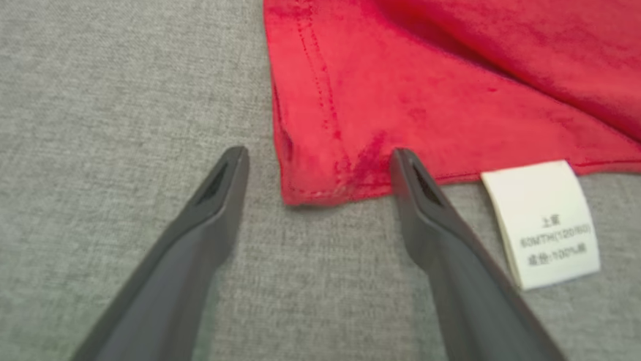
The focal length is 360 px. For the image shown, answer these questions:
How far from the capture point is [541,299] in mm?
96

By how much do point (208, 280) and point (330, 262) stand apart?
0.030m

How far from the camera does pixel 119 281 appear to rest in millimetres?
83

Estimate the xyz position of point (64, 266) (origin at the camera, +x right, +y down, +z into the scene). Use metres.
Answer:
(-0.059, 0.020, 0.082)

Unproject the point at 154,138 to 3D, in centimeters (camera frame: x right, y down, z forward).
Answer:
(-4.7, -1.2, 9.9)

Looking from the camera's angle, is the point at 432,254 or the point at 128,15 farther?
the point at 128,15

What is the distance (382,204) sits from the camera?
0.101 meters

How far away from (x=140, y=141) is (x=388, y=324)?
81 mm

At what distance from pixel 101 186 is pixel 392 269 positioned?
0.078m

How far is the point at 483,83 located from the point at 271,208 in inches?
3.28

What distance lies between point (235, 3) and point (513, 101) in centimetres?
10.7

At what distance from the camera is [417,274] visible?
94 mm

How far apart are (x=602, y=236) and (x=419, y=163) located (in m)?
0.061

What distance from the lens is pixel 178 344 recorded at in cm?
6.8

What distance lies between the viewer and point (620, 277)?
102 millimetres

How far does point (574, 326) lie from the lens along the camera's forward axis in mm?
95

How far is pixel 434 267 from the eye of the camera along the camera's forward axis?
79mm

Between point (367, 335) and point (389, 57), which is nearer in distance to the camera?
point (367, 335)

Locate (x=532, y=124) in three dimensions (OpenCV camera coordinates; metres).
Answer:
(0.068, -0.018, 0.115)

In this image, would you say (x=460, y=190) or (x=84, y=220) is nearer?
(x=84, y=220)

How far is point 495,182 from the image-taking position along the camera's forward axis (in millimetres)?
103
